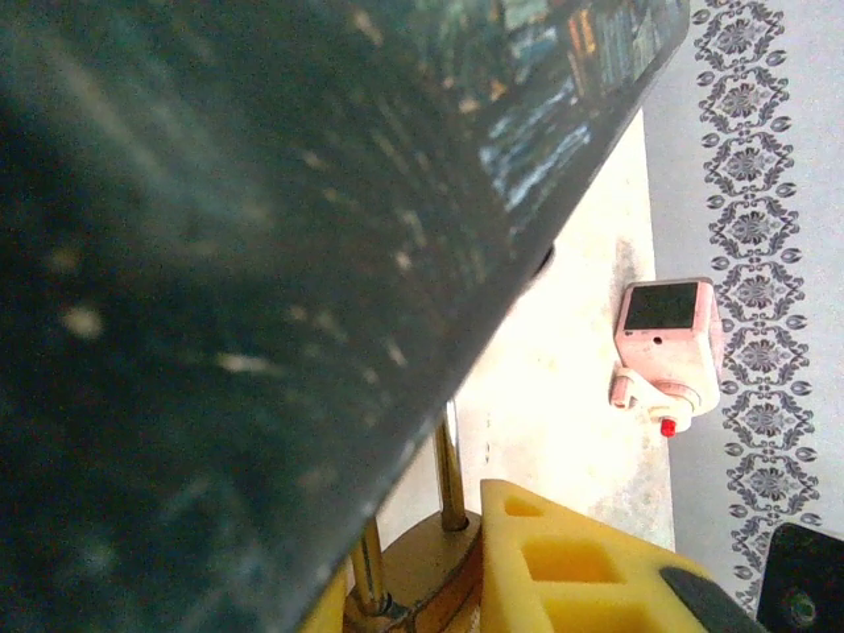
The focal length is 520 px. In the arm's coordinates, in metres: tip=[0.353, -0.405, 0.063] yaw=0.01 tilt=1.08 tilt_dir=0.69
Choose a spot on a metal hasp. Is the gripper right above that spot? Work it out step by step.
Metal hasp: pixel (280, 210)
Spot straight below the gripper: (417, 510)
Offset right in the picture ≈ -0.047 m
Offset up in the picture ≈ 0.038 m
Picture right, in the arm's axes = (cos(yaw), sin(yaw)) = (cos(0.01), sin(0.01)) = (1.000, 0.010)
Picture up, in the arm's axes = (-sin(yaw), cos(yaw)) = (-0.010, 1.000)
Move = offset right · picture right + offset up · picture up = -0.047 · (1.000, 0.010) + 0.038 · (-0.010, 1.000) = (-0.047, 0.038) m
Goal = tip + move = (0.353, -0.405) + (-0.047, 0.038) = (0.306, -0.367) m
Length of the move = √((-0.047)² + 0.038²) = 0.060 m
Lined up (within 0.02 m)? 0.060 ≥ 0.02, so no
